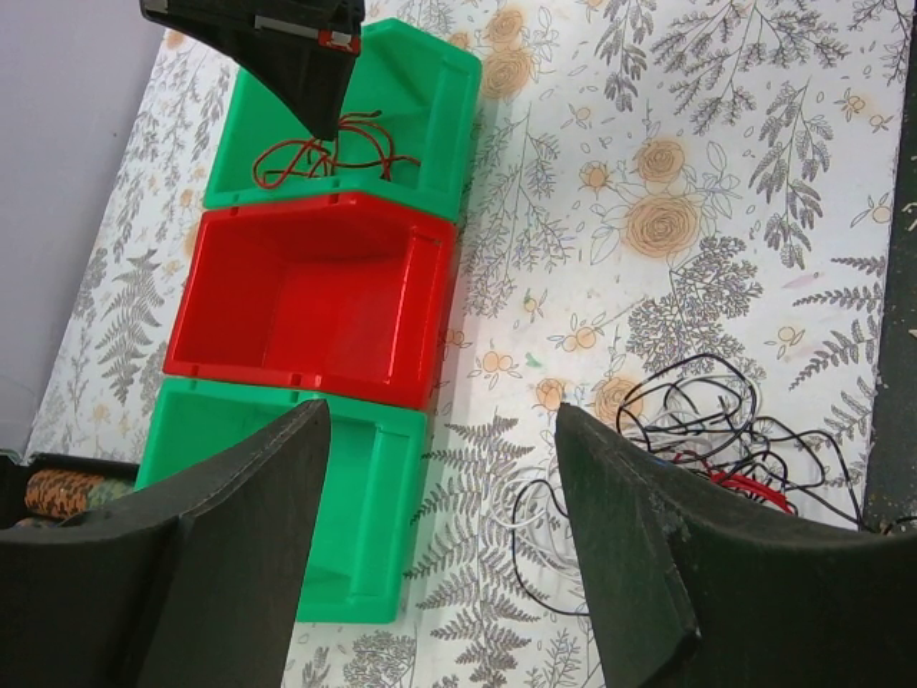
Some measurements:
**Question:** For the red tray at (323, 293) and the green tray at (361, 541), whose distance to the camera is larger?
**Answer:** the red tray

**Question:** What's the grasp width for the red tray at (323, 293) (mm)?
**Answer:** roughly 119 millimeters

